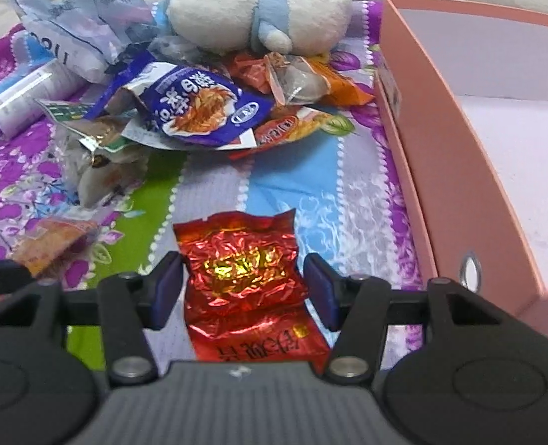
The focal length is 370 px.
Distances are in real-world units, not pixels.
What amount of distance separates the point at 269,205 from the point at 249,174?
0.038 metres

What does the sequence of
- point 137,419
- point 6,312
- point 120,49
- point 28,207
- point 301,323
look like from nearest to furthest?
point 137,419, point 6,312, point 301,323, point 28,207, point 120,49

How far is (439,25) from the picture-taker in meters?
0.300

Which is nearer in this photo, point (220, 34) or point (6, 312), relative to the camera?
point (6, 312)

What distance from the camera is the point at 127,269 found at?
0.255 metres

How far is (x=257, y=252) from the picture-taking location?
14.0cm

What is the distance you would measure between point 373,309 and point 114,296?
0.061 meters

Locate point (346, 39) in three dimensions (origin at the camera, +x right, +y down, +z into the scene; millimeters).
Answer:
(103, -244, 447)

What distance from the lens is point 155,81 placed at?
30.4cm

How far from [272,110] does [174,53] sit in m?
0.158

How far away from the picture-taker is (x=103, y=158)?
0.962 ft

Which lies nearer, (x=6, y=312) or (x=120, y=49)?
(x=6, y=312)

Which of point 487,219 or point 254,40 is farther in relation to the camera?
point 254,40

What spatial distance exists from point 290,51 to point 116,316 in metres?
0.369

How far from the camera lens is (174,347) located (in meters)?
0.221

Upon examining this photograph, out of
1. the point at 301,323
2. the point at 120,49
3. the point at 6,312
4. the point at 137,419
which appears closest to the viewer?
the point at 137,419

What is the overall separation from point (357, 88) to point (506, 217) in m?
0.262

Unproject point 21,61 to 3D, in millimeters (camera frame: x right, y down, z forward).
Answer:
(-444, -271, 491)

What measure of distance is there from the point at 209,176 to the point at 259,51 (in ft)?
0.623

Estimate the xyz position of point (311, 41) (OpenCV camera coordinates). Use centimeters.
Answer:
(4.4, -19.6, 36.7)

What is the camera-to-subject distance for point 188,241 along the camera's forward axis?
0.137m

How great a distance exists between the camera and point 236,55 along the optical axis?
0.406m

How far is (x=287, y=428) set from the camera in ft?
0.154
